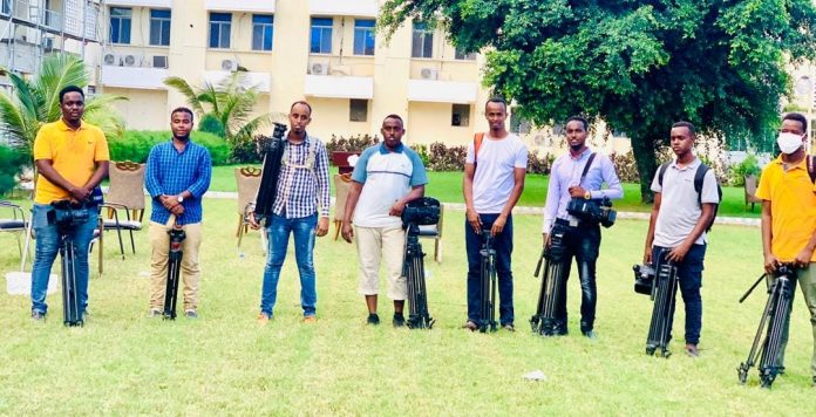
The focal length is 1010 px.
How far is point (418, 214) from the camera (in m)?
8.008
